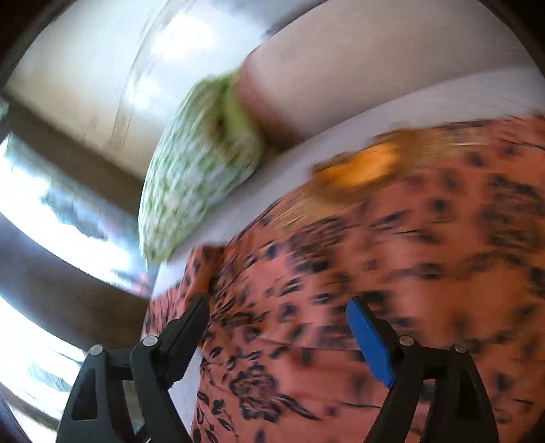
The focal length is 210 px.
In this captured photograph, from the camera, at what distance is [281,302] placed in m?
0.244

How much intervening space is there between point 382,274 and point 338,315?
56 mm

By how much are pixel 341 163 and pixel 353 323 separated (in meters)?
0.232

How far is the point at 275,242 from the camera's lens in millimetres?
305

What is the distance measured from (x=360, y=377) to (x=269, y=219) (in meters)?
0.266

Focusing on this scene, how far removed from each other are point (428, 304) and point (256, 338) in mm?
199

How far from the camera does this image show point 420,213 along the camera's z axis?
0.163 metres

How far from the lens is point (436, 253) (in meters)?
0.139

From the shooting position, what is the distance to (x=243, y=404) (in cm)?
19.7

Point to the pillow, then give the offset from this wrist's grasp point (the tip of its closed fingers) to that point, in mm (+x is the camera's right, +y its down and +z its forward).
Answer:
(198, 177), offset (-165, -166, 282)

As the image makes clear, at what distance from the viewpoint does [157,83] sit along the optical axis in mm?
582

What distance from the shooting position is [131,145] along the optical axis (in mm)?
899

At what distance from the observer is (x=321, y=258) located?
230mm

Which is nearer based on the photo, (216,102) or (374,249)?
(374,249)

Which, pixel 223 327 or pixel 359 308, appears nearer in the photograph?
pixel 359 308

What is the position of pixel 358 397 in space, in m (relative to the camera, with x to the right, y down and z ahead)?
(0.070, 0.133, 0.127)

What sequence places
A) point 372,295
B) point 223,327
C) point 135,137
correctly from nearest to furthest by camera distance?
1. point 372,295
2. point 223,327
3. point 135,137

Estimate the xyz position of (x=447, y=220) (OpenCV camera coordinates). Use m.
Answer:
(0.154, -0.016, 0.140)
